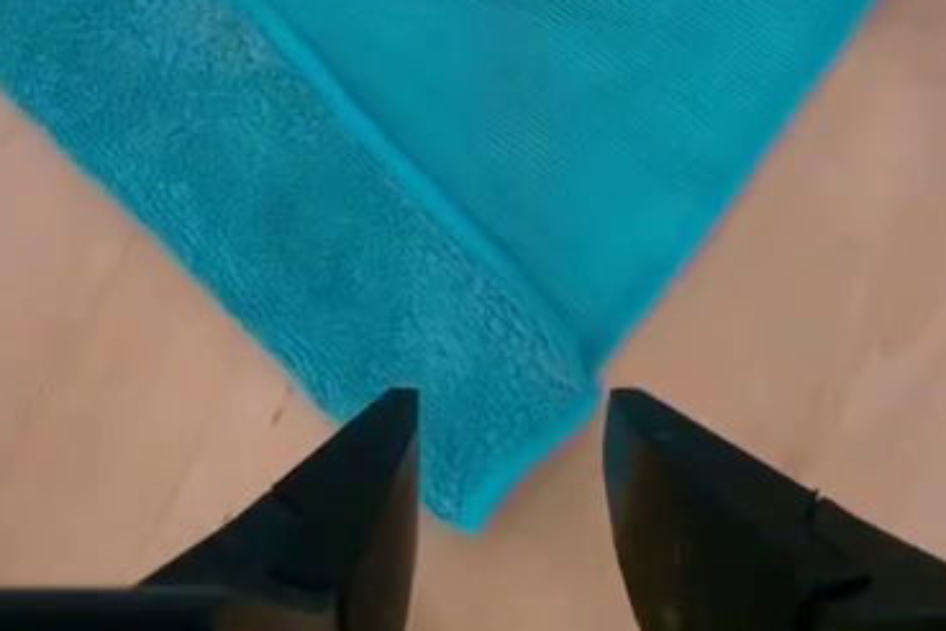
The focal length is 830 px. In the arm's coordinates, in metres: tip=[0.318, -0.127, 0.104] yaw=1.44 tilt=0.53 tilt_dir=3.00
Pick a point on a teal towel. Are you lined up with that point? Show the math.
Teal towel: pixel (421, 55)
Where the gripper would land: (471, 445)
Offset right in the image ≈ -0.012 m
Offset up in the image ≈ 0.106 m
Image right, in the arm's axes = (cos(yaw), sin(yaw)) = (cos(1.44), sin(1.44)) = (0.130, 0.991)
Image up, in the arm's axes = (-sin(yaw), cos(yaw)) = (-0.991, 0.130)
Move = offset right × image right + offset up × image up = -0.012 × (0.130, 0.991) + 0.106 × (-0.991, 0.130) = (-0.107, 0.002) m
Goal = tip + move = (0.318, -0.127) + (-0.107, 0.002) = (0.211, -0.125) m
Distance to move = √((-0.107)² + 0.002²) = 0.107 m
Lined up (within 0.02 m)? 0.107 ≥ 0.02, so no
